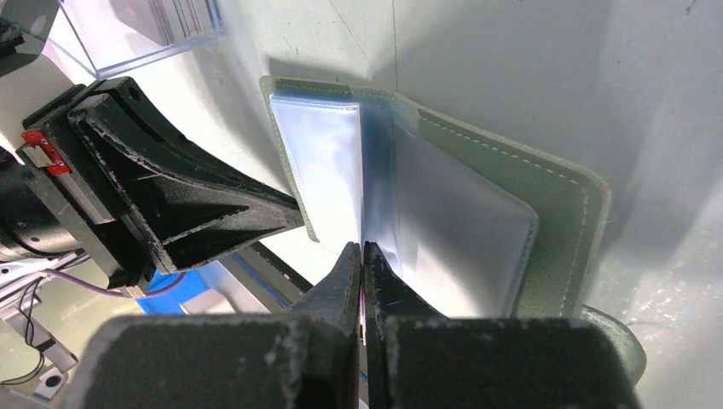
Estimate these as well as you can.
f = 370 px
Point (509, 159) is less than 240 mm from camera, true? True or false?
true
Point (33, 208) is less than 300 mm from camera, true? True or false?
true
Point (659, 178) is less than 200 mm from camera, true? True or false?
true
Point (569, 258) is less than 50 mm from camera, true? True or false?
false
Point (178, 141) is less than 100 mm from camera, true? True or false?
false
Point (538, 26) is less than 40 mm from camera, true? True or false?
false
